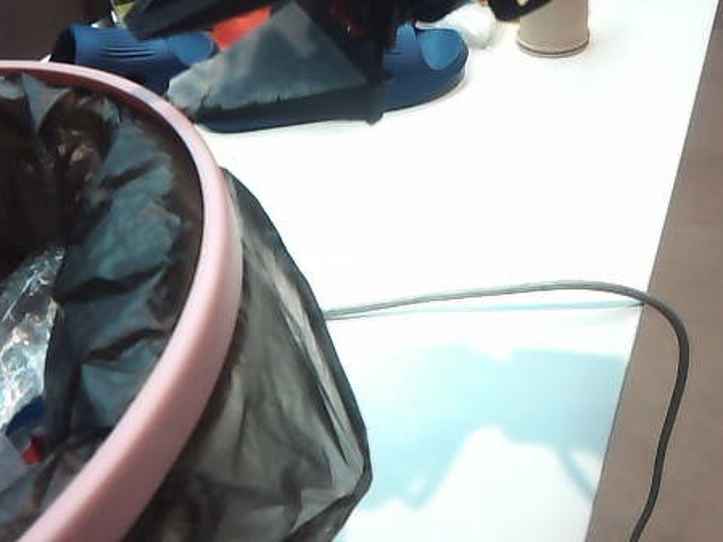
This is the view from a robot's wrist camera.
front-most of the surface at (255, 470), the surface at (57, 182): surface at (255, 470)
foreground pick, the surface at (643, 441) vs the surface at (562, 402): surface at (562, 402)
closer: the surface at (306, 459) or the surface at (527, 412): surface at (306, 459)
